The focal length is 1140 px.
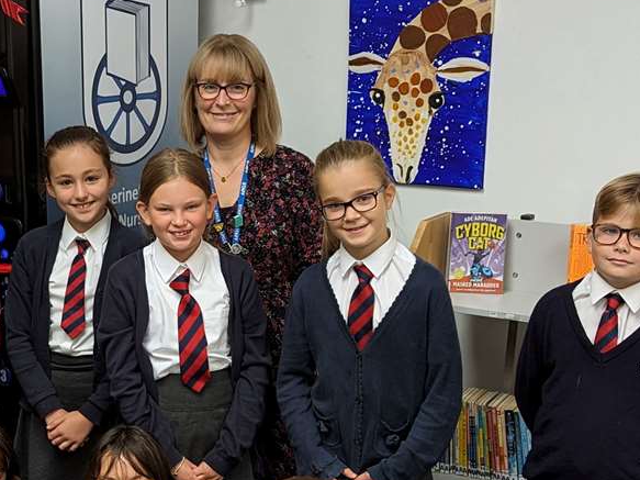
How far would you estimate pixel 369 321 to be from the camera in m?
2.57

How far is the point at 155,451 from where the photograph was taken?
2409mm

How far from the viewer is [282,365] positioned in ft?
8.78

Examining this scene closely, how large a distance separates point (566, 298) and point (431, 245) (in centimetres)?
67

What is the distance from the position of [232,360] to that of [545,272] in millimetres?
911

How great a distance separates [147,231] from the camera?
2.91m

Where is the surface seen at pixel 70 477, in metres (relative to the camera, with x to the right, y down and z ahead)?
(-0.64, 0.61, 2.86)

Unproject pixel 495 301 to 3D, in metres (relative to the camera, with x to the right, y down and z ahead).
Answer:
(0.46, 0.17, 3.05)

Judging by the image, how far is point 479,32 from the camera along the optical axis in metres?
3.29

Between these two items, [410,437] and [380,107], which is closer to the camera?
[410,437]

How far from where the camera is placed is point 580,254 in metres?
2.99

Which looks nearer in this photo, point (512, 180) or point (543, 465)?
point (543, 465)

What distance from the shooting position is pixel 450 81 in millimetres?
3343

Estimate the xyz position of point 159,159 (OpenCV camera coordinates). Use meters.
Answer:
(-0.38, -0.19, 2.67)

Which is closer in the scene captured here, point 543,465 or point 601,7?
point 543,465

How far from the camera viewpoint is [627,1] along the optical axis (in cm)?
312

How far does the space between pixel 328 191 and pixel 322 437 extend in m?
0.56

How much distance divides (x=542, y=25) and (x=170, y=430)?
1501mm

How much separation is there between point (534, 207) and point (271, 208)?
0.81 meters

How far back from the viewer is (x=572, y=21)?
10.5ft

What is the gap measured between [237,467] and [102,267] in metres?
0.60
